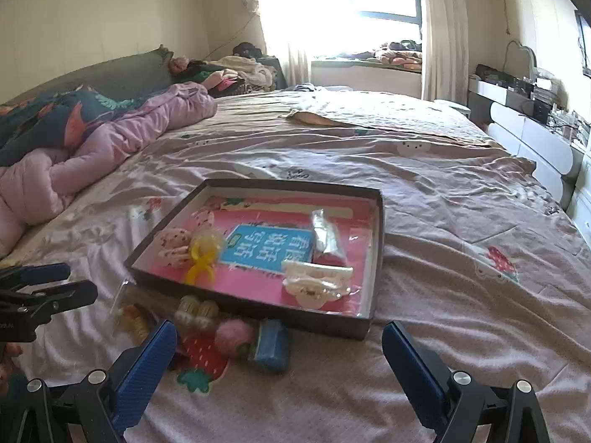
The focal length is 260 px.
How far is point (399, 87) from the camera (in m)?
2.083
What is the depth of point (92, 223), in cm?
47.1
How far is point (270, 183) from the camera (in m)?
0.411
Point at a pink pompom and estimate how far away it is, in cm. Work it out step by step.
Pixel: (236, 337)
Edges: (216, 330), (252, 346)
Span in the image = √((252 − 216)² + (346 − 330)²) = 39 px
Real span ≈ 3.5 cm
Distance = focal length × real span / span in the image = 260 × 3.5 / 39 = 23.3 cm
